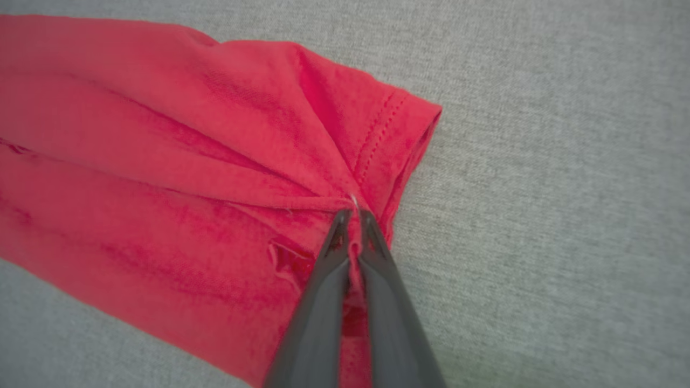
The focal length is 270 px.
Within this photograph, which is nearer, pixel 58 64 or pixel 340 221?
pixel 340 221

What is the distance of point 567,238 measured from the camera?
0.093 meters

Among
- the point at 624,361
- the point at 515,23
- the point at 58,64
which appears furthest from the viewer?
the point at 58,64

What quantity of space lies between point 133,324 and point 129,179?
0.219 feet

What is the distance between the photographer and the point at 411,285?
0.329ft

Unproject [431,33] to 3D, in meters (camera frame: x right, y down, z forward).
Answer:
(0.040, -0.073, 0.119)

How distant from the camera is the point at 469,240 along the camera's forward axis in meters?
0.099

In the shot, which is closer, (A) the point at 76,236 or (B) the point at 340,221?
(B) the point at 340,221

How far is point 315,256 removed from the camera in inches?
3.96

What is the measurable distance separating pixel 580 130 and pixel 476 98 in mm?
41

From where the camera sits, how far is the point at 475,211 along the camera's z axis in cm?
10.1

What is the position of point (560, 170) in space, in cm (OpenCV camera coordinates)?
(8.2, -0.9, 9.8)

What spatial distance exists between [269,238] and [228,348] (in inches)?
1.84

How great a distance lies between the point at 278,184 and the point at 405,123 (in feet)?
0.178

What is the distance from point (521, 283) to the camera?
94 mm

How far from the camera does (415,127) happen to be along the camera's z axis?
0.094 m

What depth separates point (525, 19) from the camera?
113mm

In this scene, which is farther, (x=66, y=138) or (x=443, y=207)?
(x=66, y=138)

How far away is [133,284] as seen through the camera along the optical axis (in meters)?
0.116

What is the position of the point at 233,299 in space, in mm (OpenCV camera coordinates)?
(-45, 43, 108)

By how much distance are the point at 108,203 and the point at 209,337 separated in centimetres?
8.2

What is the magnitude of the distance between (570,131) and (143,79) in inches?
7.29

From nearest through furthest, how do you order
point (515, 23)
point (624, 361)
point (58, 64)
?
point (624, 361) < point (515, 23) < point (58, 64)
